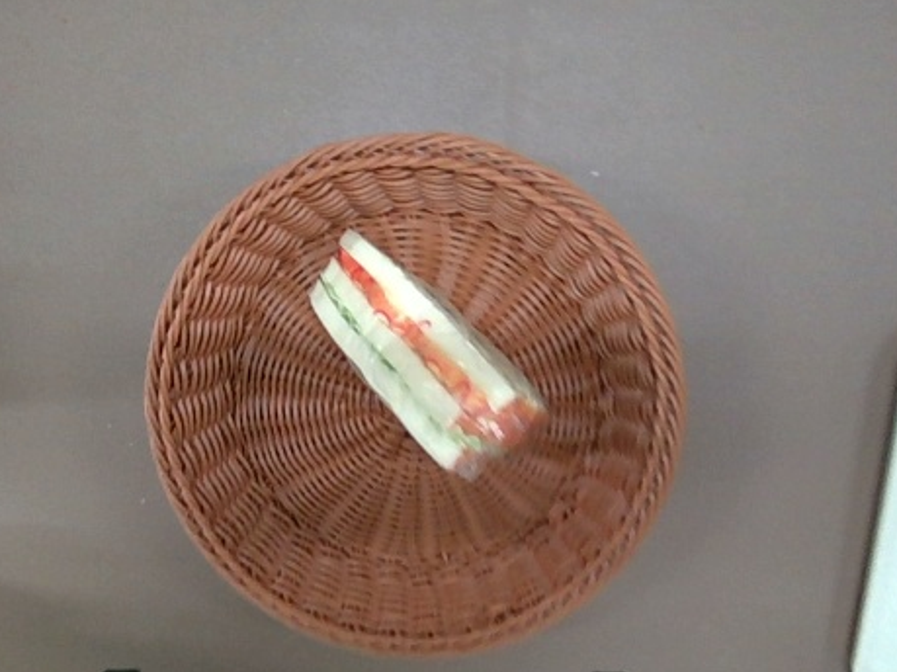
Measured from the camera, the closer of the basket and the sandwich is the sandwich.
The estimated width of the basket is 28.9 cm.
